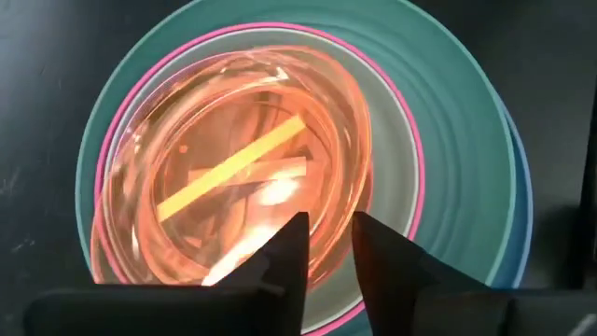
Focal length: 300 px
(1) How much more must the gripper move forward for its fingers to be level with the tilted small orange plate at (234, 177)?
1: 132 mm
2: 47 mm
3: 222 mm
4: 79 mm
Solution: 4: 79 mm
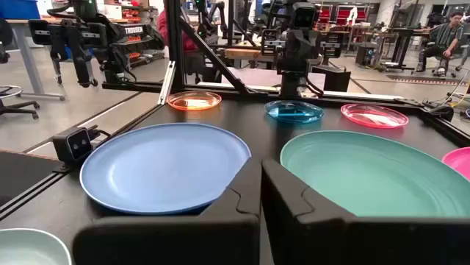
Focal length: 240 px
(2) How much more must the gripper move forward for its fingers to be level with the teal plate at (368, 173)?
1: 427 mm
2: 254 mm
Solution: 2: 254 mm
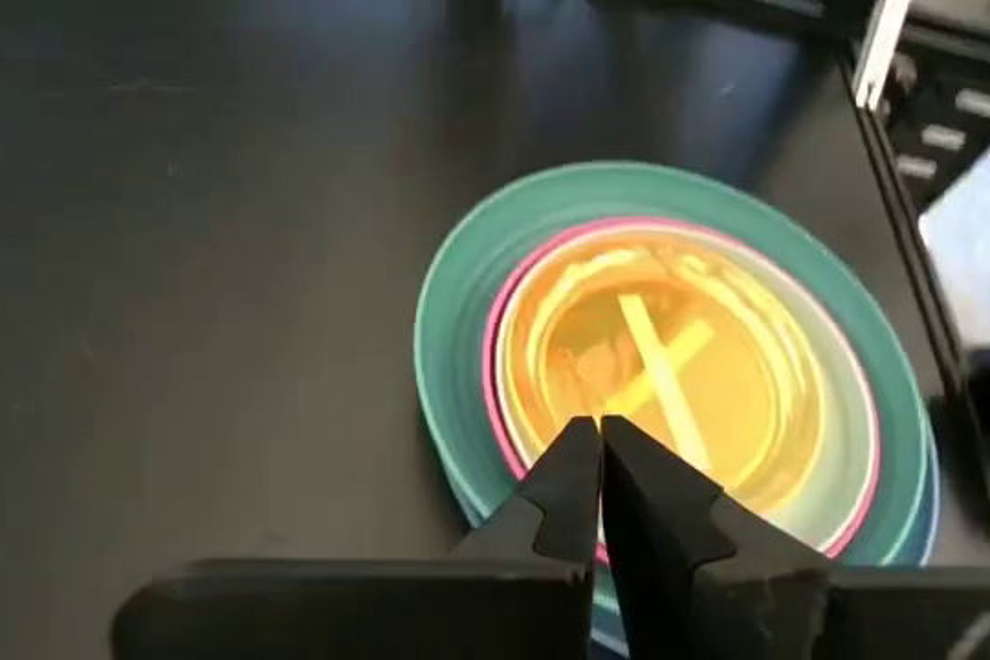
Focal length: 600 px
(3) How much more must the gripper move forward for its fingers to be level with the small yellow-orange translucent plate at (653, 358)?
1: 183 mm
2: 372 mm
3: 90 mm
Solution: 1: 183 mm
